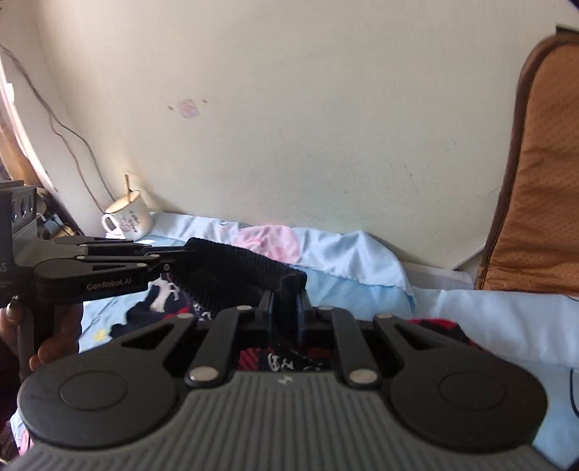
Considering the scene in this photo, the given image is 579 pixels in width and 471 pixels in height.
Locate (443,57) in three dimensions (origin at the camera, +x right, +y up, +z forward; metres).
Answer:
(0.115, 0.129, 0.139)

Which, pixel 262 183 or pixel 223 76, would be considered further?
pixel 262 183

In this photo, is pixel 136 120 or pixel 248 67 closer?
pixel 248 67

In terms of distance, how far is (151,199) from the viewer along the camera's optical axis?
587 millimetres

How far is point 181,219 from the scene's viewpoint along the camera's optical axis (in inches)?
19.46

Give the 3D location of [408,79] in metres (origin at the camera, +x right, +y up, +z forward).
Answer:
(0.095, 0.121, 0.168)

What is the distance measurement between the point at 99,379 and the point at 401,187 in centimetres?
25.9

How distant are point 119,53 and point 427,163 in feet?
1.577

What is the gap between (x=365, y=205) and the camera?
277 mm

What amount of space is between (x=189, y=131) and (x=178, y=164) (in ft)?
0.296

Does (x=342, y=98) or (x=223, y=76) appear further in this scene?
(x=223, y=76)

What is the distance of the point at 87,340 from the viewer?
11.79 inches

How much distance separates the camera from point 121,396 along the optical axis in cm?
4.3

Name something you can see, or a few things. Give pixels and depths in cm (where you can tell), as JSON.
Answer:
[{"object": "white mug", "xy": [127, 217], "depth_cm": 50.4}, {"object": "printed cloth", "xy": [290, 359]}, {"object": "waistband", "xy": [235, 268]}]

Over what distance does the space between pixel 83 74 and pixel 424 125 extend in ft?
2.191

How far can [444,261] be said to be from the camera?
0.840 ft

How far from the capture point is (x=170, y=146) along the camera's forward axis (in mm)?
408

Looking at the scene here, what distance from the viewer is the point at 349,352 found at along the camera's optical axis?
66 millimetres
